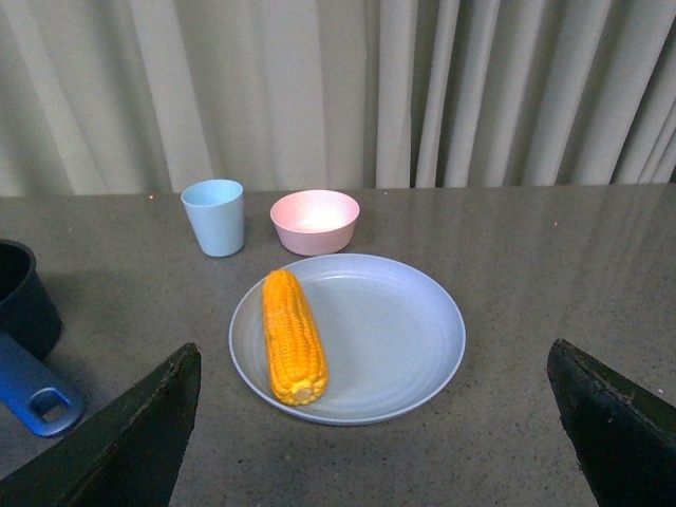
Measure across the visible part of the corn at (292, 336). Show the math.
Physical size ≈ 4.6 cm
Edges: (266, 340), (318, 334)
Size in the image = sqrt((318 - 266)^2 + (340 - 334)^2) = 52 px
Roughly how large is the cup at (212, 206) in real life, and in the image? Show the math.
Physical size ≈ 10.1 cm
Edges: (212, 180), (212, 256)
Size in the image = 256 - 180 = 76 px
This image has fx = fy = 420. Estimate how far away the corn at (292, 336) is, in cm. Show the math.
Distance from the camera = focal length * physical size / size in the image = 420 * 4.6 / 52 = 37.2 cm
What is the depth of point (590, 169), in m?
0.701
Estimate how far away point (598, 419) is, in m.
0.082
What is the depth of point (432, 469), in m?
0.306
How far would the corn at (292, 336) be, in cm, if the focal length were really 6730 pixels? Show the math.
Distance from the camera = focal length * physical size / size in the image = 6730 * 4.6 / 52 = 595.3 cm
